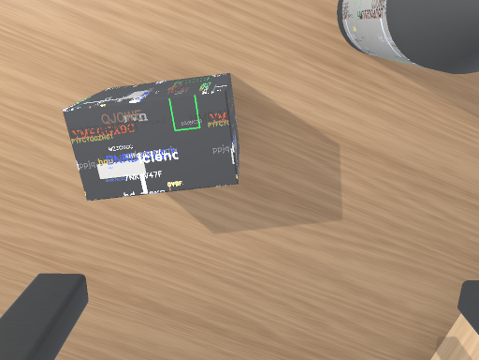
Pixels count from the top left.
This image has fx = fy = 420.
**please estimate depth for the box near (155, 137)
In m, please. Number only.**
0.216

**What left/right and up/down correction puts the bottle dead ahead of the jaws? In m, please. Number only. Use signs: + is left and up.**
(-0.057, 0.071)

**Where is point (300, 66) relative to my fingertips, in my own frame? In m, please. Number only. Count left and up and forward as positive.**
(-0.030, 0.051, 0.186)

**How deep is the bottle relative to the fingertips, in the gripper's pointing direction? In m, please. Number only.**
0.067

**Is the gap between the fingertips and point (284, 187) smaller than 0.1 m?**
no

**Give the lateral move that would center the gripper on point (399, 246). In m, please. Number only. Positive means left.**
-0.114

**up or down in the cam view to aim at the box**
up

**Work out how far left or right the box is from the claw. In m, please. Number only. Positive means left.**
0.054

